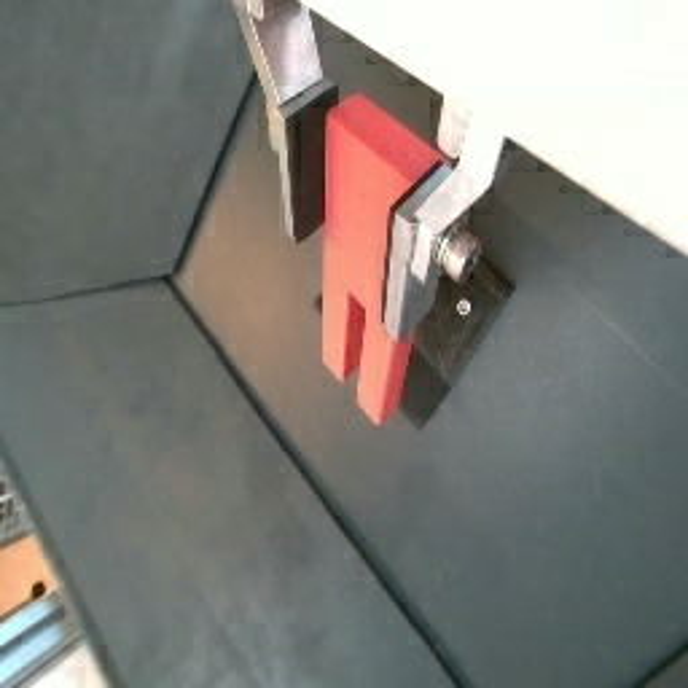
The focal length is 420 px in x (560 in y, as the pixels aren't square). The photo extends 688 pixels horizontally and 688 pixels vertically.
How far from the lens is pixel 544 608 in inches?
13.00

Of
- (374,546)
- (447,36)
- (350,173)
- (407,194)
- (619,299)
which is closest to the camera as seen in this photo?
(447,36)

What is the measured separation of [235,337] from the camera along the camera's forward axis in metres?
0.450

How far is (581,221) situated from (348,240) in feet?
0.756

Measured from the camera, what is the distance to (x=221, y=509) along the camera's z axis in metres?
0.398

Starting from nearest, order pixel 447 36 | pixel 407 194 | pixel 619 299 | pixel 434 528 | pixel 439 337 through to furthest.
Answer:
1. pixel 447 36
2. pixel 407 194
3. pixel 619 299
4. pixel 439 337
5. pixel 434 528

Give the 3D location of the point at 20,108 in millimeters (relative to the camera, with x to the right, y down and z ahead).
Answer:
(-295, -165, 388)

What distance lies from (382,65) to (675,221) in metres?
0.338

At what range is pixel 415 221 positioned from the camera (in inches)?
4.03

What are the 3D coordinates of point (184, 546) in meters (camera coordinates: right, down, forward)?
(-0.140, 0.140, 0.384)

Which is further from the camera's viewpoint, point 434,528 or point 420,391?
point 434,528

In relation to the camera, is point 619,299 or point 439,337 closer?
point 619,299

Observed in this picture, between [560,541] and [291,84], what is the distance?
12.66 inches

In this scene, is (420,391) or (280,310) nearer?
(420,391)

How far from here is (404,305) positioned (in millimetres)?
121

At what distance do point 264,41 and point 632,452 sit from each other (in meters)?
0.316

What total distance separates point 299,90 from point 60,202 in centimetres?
41.0

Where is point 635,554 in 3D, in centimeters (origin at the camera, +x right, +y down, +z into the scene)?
(21.6, 11.4, 29.9)

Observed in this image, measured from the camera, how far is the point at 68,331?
45.4cm

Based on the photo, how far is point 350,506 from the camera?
40.3 centimetres

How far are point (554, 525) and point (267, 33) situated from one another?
12.88 inches

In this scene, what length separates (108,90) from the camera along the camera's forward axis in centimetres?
39.3

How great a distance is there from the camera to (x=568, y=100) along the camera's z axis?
63mm
